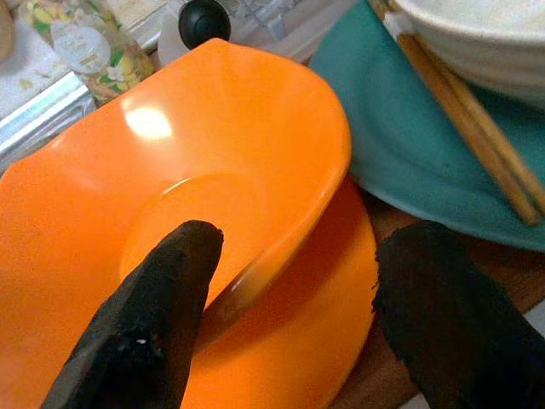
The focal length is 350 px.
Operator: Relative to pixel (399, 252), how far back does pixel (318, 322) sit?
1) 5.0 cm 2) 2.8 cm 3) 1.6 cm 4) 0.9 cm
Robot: 1
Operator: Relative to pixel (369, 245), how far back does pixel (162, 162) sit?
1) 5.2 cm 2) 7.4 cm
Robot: 2
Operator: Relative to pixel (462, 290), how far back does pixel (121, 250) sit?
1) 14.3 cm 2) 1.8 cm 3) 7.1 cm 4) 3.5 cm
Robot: 1
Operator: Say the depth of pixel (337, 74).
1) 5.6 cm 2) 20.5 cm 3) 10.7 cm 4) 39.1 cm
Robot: 2
